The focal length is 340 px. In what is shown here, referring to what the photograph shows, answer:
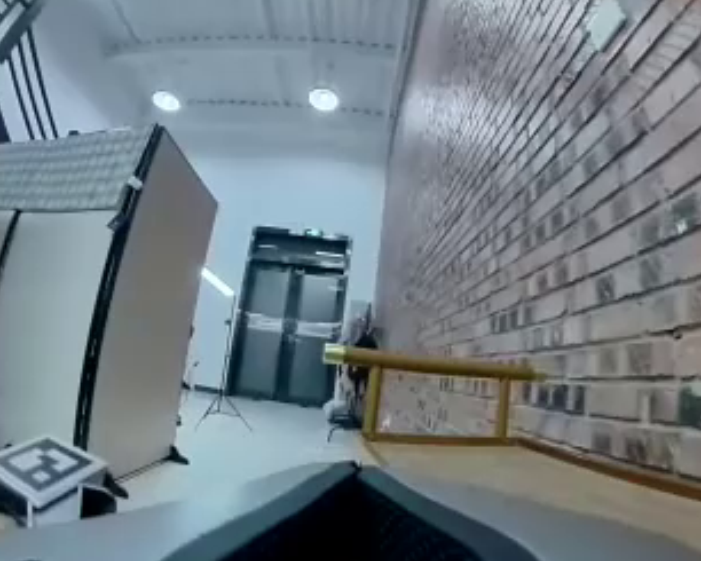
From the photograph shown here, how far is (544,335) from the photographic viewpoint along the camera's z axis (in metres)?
0.669

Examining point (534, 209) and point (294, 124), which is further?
point (294, 124)

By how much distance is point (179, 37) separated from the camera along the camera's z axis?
5.108 meters

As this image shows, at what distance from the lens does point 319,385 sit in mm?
5863

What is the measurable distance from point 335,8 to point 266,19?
113.5 centimetres

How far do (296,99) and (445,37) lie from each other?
17.139ft

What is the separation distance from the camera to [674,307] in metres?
0.346

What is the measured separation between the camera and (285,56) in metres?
5.384

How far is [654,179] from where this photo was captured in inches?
15.64

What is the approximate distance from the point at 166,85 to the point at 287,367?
6115mm

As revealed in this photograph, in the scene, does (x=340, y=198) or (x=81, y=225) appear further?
(x=340, y=198)

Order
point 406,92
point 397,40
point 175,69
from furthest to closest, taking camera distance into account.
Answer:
point 175,69 > point 397,40 > point 406,92

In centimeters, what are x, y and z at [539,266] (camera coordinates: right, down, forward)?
(42.8, -3.4, 72.6)

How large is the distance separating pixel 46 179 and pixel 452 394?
92.08 inches

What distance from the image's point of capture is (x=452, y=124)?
1.673 m

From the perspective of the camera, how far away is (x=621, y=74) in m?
0.455

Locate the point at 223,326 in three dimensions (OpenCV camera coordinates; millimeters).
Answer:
(-2105, 749, 5527)

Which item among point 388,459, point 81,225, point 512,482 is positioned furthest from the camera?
point 81,225

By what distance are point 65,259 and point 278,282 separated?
4.848 meters

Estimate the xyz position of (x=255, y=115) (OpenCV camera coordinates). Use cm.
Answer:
(-200.2, -347.4, 682.8)

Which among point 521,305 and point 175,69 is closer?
point 521,305

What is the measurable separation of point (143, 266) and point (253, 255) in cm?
480.1

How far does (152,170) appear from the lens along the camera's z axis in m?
1.561
